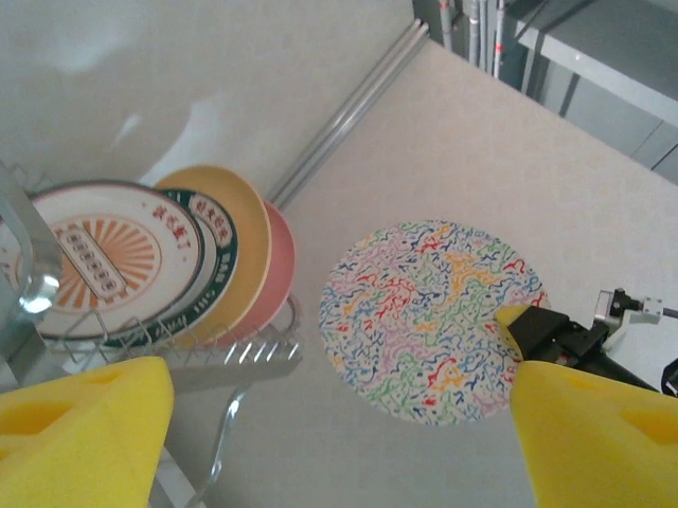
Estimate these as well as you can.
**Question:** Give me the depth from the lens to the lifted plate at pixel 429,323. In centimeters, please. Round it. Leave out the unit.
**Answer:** 46

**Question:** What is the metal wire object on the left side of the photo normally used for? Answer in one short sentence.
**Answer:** It is used to hold dishes upright while they dry or are stored.

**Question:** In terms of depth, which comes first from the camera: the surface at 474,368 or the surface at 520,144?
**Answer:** surface at 474,368

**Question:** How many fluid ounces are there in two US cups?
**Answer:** 16 fluid ounces

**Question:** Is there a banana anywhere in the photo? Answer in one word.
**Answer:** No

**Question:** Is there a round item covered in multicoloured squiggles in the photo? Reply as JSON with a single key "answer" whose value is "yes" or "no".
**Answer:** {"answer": "yes"}

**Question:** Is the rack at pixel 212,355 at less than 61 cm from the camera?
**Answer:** yes

